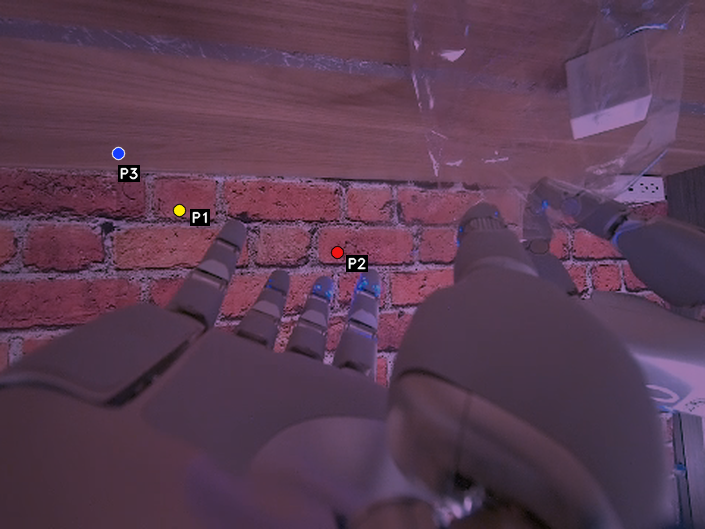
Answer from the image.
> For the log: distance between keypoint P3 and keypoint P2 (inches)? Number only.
12.9
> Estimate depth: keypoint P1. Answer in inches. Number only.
18.7
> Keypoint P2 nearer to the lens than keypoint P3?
no
